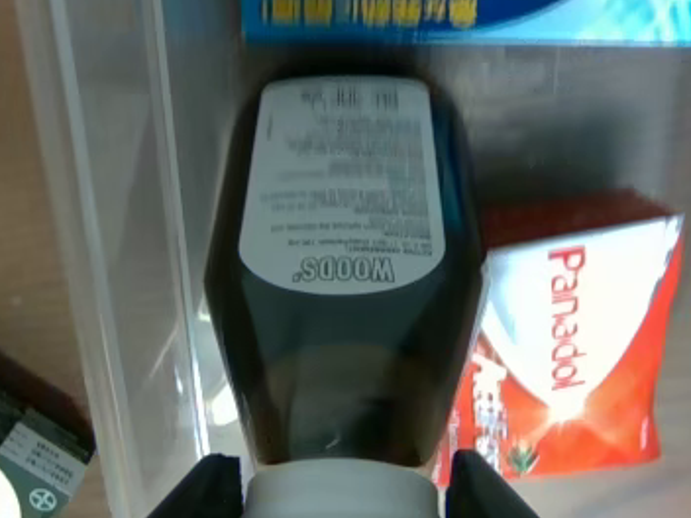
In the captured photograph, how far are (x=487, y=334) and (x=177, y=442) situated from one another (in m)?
0.111

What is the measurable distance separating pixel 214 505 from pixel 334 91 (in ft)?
0.286

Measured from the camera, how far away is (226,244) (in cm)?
10.9

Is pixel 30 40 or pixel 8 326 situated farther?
pixel 8 326

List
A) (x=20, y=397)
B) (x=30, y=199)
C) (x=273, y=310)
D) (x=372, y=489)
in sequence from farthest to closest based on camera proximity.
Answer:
(x=20, y=397), (x=30, y=199), (x=273, y=310), (x=372, y=489)

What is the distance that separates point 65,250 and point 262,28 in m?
0.092

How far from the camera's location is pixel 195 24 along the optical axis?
0.521ft

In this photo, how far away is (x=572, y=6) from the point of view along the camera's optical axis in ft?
0.425

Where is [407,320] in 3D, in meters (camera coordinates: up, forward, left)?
(-0.010, 0.100, -0.009)

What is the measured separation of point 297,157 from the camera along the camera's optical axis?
0.389ft

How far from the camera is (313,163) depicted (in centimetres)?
11.8

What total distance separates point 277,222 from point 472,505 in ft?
0.182

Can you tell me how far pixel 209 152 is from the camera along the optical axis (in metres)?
0.170

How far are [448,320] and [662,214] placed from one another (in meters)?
0.074

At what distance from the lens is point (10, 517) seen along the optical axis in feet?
0.595

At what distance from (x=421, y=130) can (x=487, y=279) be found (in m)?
0.039

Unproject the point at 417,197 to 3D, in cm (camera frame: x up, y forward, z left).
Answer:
(1.1, 11.4, -1.3)

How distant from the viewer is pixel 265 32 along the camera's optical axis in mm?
129

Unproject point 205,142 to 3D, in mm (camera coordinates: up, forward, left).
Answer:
(31, 169, 38)

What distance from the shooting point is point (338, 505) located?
7.8 cm

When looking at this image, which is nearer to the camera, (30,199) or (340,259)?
(340,259)

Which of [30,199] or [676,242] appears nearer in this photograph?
[676,242]

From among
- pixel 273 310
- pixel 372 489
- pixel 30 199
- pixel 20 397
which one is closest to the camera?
pixel 372 489
